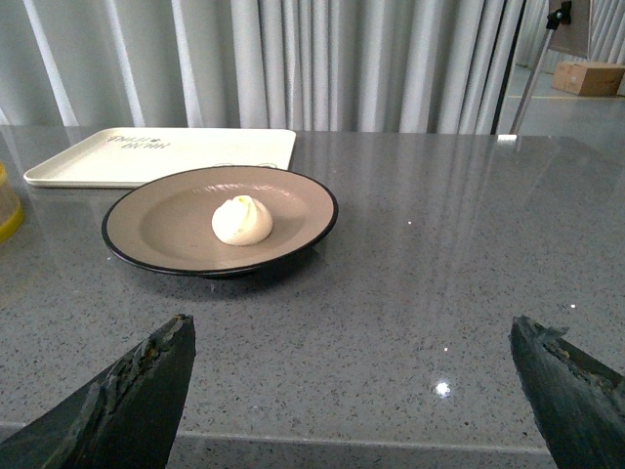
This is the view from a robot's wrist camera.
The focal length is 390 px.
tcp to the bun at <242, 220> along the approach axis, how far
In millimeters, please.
about 242 mm
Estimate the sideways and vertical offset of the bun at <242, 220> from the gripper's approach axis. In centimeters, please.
left by 7.3 cm; down by 9.4 cm
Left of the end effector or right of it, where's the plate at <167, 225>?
left
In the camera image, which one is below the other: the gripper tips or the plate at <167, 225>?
the gripper tips
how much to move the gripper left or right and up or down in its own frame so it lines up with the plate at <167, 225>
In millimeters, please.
left by 156 mm; down by 115 mm
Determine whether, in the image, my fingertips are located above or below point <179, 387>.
above
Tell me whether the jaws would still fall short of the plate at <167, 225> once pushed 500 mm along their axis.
nope
